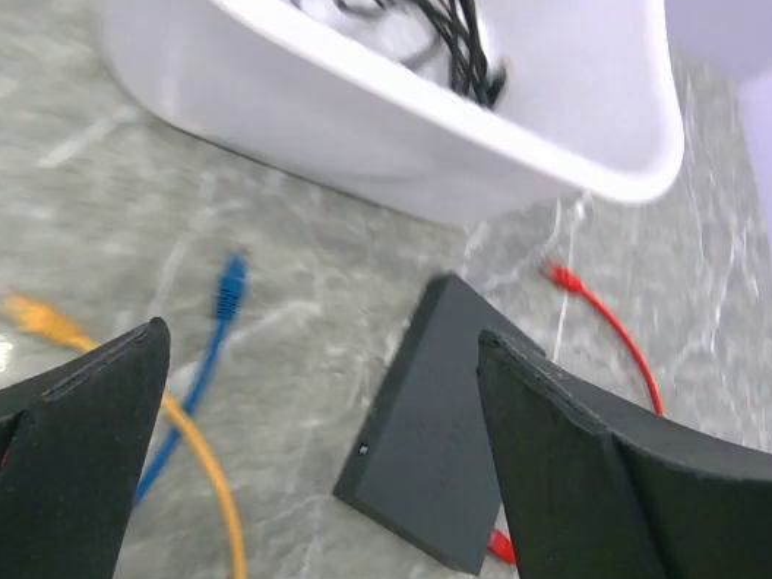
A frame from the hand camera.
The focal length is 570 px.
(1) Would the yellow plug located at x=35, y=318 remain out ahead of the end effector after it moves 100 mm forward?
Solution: nope
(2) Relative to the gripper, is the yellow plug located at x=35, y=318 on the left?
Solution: yep
